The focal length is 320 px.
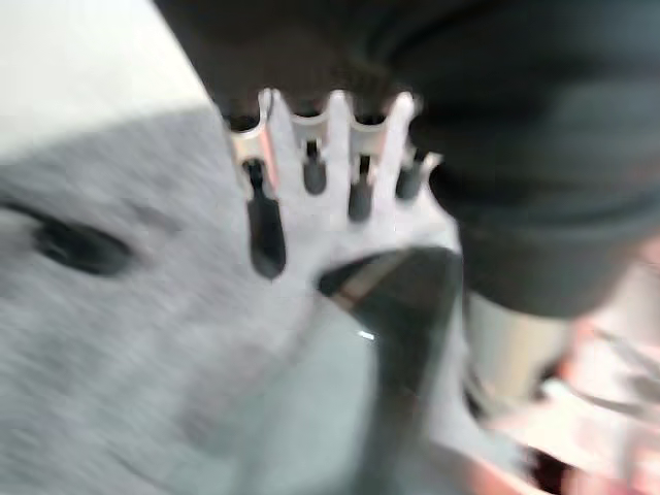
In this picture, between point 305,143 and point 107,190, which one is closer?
point 305,143

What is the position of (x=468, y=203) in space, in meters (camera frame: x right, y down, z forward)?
(0.026, -0.012, 0.065)

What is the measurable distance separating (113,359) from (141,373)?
0.166ft

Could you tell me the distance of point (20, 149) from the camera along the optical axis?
48.5 cm

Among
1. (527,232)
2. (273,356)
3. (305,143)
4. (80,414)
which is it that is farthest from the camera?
(273,356)

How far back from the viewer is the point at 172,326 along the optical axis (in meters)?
0.595

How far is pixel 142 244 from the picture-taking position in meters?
0.571

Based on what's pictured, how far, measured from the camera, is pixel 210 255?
63.0 cm

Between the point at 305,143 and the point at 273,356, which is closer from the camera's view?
the point at 305,143

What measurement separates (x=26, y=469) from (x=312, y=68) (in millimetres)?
725

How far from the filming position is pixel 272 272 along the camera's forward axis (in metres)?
0.090

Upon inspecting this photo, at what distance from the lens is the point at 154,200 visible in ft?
1.903

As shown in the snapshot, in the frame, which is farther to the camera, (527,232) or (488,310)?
(488,310)

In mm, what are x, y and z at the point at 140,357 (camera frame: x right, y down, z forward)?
(-341, 160, 569)

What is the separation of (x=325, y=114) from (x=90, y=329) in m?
0.585

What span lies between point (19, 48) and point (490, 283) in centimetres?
73.3

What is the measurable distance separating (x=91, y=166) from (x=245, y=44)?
629mm

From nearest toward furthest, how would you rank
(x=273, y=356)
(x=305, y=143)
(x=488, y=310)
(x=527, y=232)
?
1. (x=527, y=232)
2. (x=488, y=310)
3. (x=305, y=143)
4. (x=273, y=356)

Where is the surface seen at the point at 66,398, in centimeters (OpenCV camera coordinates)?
(-42.8, 21.2, 51.5)

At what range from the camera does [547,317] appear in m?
0.095

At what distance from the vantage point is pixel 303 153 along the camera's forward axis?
0.153 m

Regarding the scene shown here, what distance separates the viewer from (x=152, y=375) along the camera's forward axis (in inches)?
22.71

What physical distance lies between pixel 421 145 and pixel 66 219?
631mm
